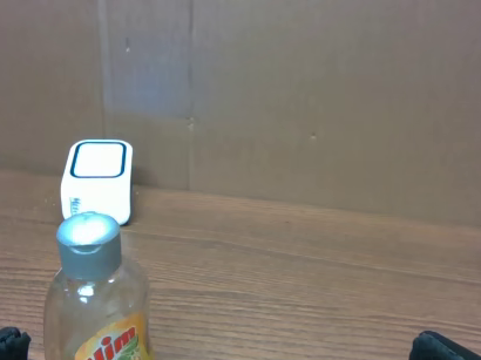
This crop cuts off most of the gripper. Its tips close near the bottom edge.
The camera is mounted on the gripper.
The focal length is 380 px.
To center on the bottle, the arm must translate left.
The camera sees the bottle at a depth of 8 inches.
